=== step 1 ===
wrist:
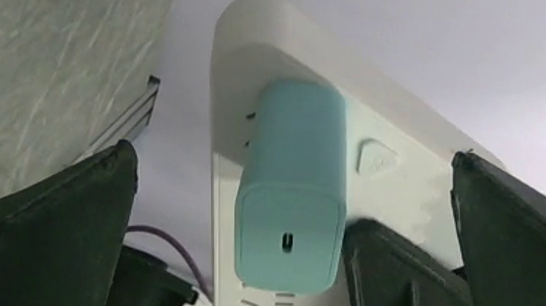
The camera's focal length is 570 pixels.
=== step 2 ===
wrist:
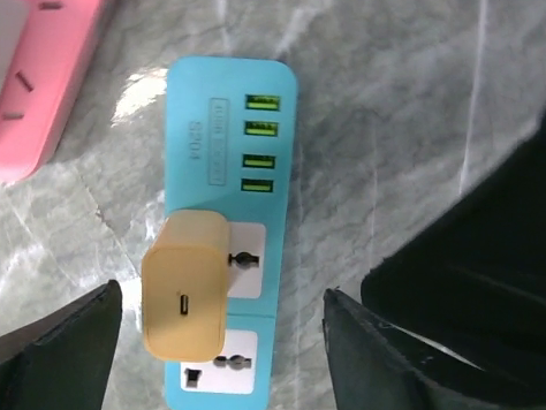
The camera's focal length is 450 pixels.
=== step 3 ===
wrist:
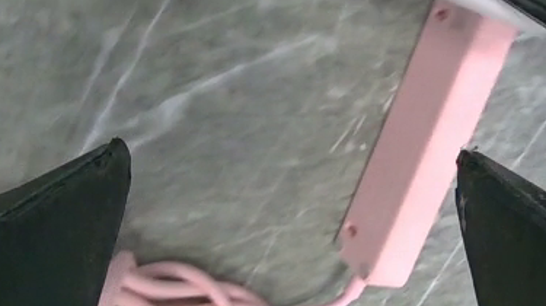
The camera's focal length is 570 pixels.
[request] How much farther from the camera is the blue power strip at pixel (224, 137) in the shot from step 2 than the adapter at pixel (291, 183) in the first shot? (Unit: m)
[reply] 0.031 meters.
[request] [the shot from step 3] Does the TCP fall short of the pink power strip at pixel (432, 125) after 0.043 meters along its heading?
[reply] Yes.
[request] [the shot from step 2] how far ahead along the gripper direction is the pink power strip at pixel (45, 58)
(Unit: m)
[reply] About 0.072 meters.
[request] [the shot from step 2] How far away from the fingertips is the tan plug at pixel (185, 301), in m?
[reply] About 0.012 meters.
